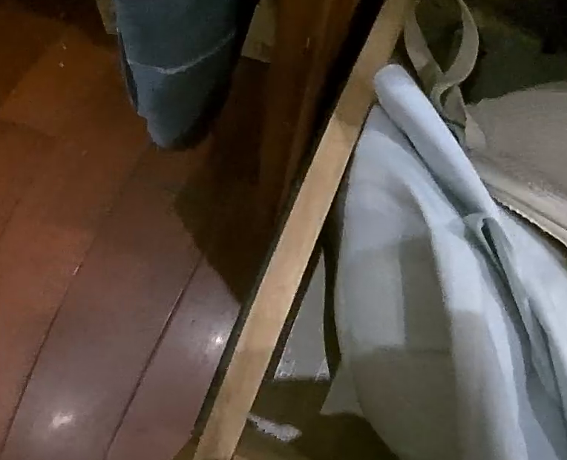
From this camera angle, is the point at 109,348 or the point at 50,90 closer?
the point at 109,348

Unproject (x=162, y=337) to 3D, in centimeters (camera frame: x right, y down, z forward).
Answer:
(-11.6, 9.9, 41.6)

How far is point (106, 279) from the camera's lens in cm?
43.1

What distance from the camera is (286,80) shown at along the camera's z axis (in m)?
0.22

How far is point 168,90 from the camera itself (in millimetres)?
212

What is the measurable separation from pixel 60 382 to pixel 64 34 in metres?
0.45

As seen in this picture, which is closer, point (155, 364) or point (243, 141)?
point (155, 364)

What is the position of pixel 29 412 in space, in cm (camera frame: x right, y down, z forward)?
(-26.0, 16.8, 38.1)

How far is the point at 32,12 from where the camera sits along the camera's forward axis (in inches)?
21.63

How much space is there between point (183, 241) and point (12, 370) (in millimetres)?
223

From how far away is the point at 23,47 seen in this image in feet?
1.73

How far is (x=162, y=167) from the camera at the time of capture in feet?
1.55

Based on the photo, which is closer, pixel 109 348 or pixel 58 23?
pixel 109 348

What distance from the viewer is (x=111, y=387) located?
1.300 feet

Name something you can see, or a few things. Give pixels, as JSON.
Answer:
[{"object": "pale blue garment", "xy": [476, 323]}]

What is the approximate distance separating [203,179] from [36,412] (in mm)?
294

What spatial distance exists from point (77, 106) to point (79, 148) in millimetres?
62

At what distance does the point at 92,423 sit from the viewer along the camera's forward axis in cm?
38.3
